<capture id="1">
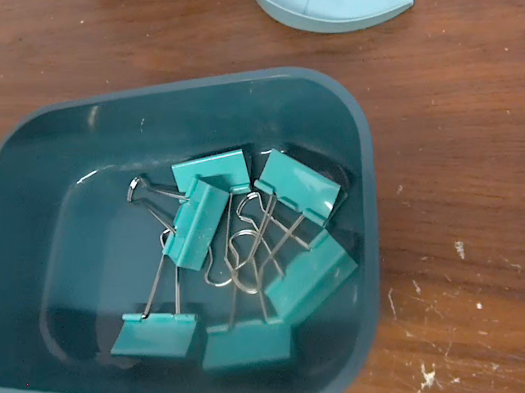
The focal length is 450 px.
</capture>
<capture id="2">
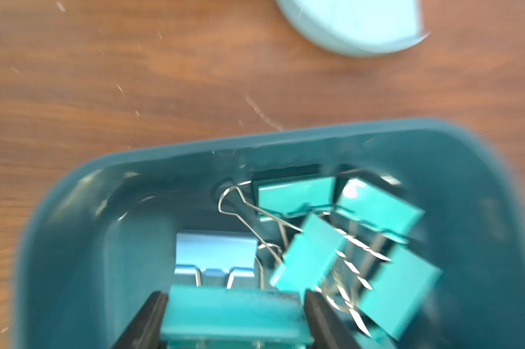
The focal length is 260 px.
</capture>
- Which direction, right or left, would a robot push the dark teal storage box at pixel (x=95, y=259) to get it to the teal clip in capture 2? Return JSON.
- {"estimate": "right"}
